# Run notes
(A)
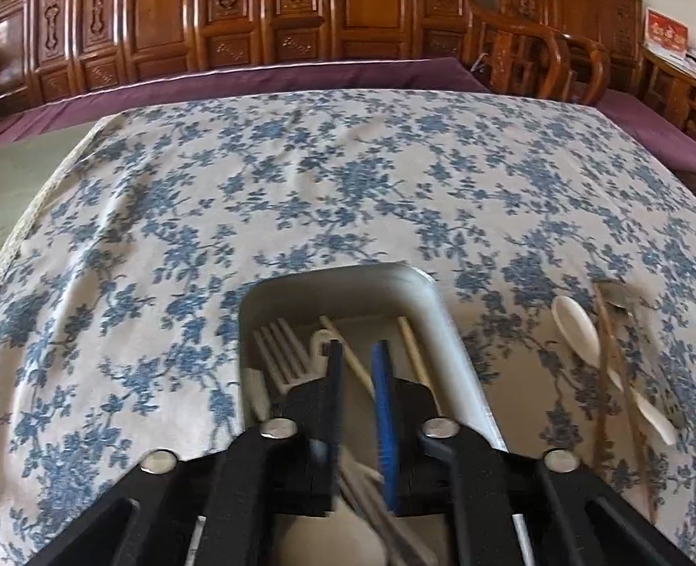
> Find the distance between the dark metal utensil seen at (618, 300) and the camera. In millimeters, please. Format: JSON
{"value_mm": 300}
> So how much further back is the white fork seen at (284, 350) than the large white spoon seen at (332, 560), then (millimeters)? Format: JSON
{"value_mm": 88}
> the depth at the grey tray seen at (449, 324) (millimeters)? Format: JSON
{"value_mm": 221}
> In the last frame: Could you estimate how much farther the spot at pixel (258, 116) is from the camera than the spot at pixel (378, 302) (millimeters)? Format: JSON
{"value_mm": 254}
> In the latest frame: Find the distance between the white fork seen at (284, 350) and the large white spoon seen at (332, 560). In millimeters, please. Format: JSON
{"value_mm": 134}
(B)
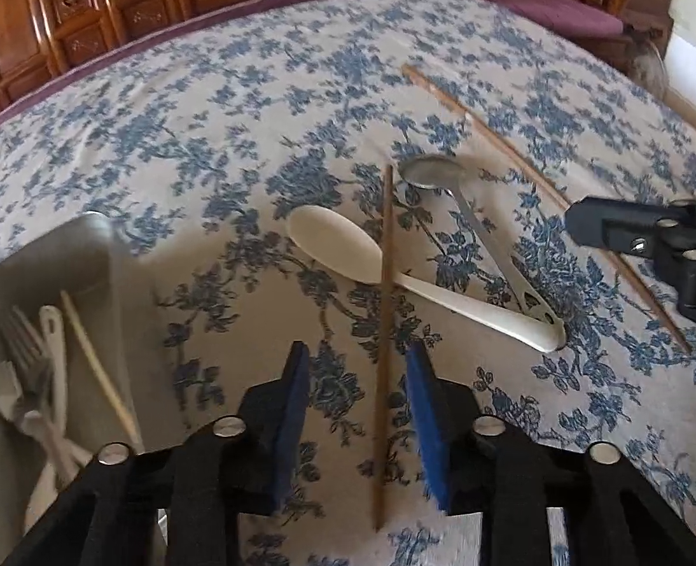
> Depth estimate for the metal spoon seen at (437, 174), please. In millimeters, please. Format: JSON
{"value_mm": 251}
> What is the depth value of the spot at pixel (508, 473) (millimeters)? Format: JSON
{"value_mm": 63}
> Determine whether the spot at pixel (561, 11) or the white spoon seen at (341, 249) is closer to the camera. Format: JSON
{"value": "white spoon seen at (341, 249)"}
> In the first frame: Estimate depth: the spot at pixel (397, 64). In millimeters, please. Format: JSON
{"value_mm": 1027}
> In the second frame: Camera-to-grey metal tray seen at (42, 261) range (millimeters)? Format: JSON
{"value_mm": 187}
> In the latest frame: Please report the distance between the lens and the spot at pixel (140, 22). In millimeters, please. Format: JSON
{"value_mm": 874}
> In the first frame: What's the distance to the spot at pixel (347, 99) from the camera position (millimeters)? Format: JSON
{"value_mm": 583}
